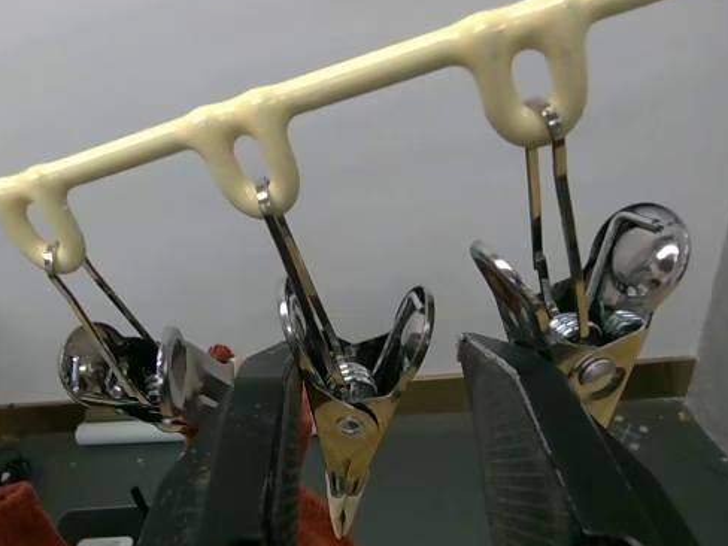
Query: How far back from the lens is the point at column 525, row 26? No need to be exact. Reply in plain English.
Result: The range from the camera to the point at column 525, row 26 is 4 in.
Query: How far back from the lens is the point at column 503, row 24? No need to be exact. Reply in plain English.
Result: The range from the camera to the point at column 503, row 24 is 4 in.
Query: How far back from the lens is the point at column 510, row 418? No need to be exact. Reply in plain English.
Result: The range from the camera to the point at column 510, row 418 is 3 in.
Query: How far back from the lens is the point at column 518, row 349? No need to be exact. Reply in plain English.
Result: The range from the camera to the point at column 518, row 349 is 4 in.
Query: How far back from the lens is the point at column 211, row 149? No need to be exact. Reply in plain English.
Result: The range from the camera to the point at column 211, row 149 is 4 in.
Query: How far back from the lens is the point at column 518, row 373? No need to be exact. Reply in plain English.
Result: The range from the camera to the point at column 518, row 373 is 3 in.
